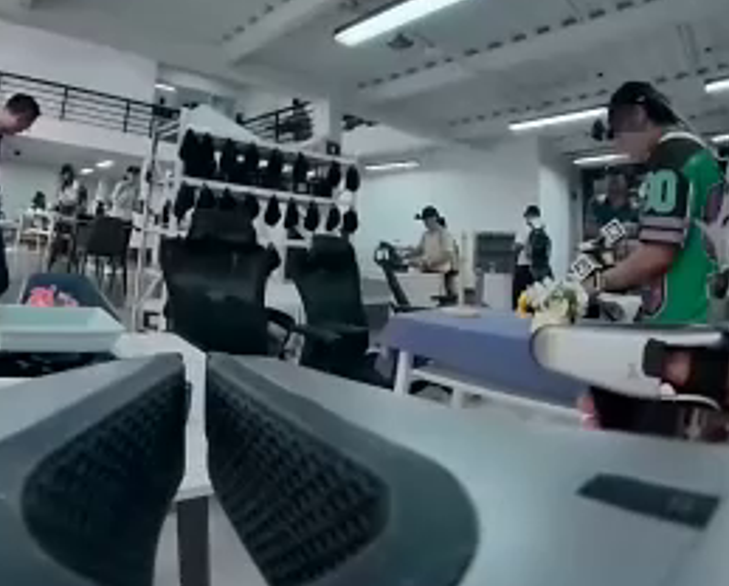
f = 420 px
> Need depth of the spot at (209, 181) from the camera.
A. 1 ft
B. 3 ft
C. 10 ft
D. 5 ft
C
> What's the range from the camera to the spot at (178, 291)?
A. 21 ft
B. 11 ft
C. 3 ft
D. 5 ft
D
> Is the spot at (7, 119) or is the spot at (122, 29) the farther one from the camera?
A. the spot at (7, 119)
B. the spot at (122, 29)
B
> Work out how far the spot at (409, 1) is from the camera's viewpoint.
A. 8 ft
B. 4 ft
A
> How far is the spot at (204, 164) from me, looking through this camera?
A. 10 ft
B. 18 ft
A
> Can you estimate how far the spot at (209, 181) is from the spot at (409, 1)?
A. 4 ft
B. 6 ft
B
